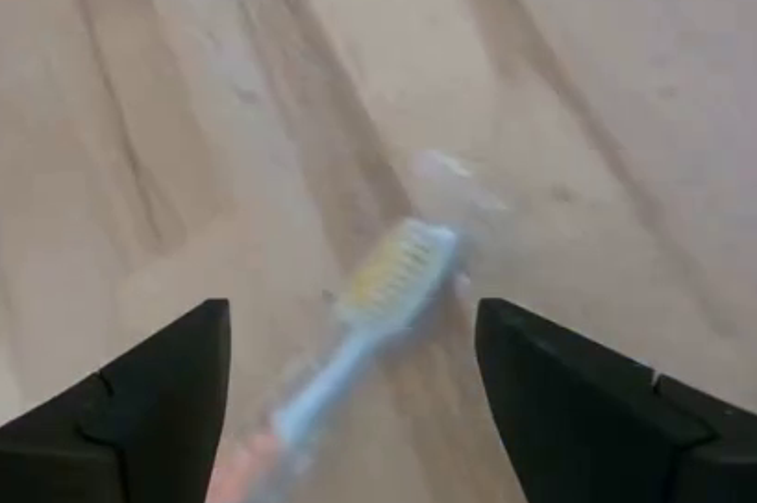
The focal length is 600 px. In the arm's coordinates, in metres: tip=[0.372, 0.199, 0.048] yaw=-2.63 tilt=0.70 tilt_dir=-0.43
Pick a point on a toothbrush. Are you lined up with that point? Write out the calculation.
Toothbrush: pixel (393, 287)
Spot straight below the gripper: (417, 323)
Offset right in the image ≈ -0.005 m
Offset up in the image ≈ 0.009 m
Image right, in the arm's axes = (cos(yaw), sin(yaw)) = (cos(-2.63), sin(-2.63)) = (-0.872, -0.490)
Image up, in the arm's axes = (-sin(yaw), cos(yaw)) = (0.490, -0.872)
Move = offset right × image right + offset up × image up = -0.005 × (-0.872, -0.490) + 0.009 × (0.490, -0.872) = (0.009, -0.005) m
Goal = tip + move = (0.372, 0.199) + (0.009, -0.005) = (0.381, 0.194) m
Distance to move = √(0.009² + (-0.005)²) = 0.010 m
Lined up (within 0.02 m)? 0.010 < 0.02, so yes
